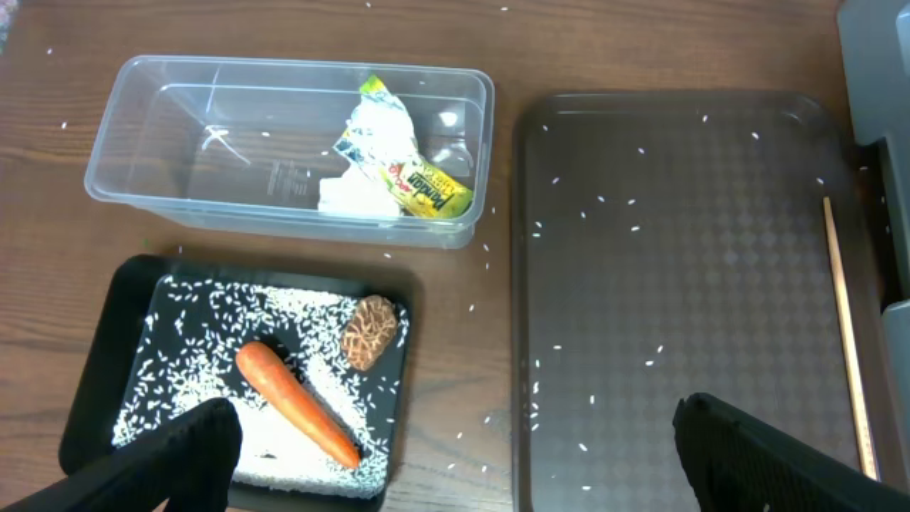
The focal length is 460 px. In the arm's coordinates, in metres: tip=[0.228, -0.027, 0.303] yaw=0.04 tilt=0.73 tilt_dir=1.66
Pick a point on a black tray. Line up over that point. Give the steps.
Black tray: at (118, 334)
Spot straight below the gripper: (472, 393)
Offset right in the picture: about -0.315 m
Offset up in the picture: about 0.048 m
Picture right, in the arm's axes = (cos(yaw), sin(yaw)) = (cos(0.04), sin(0.04)) = (0.999, 0.040)
Picture up, in the arm's axes = (-sin(yaw), cos(yaw)) = (-0.040, 0.999)
Move = offset right * picture right + offset up * picture up = -0.315 * (0.999, 0.040) + 0.048 * (-0.040, 0.999) = (-0.317, 0.035) m
Target = tip + move = (0.228, -0.027) + (-0.317, 0.035) = (-0.089, 0.008) m
Length of the move = sqrt((-0.317)^2 + 0.035^2) = 0.319 m
Lined up to begin with (within 0.02 m)? 0.319 >= 0.02, so no
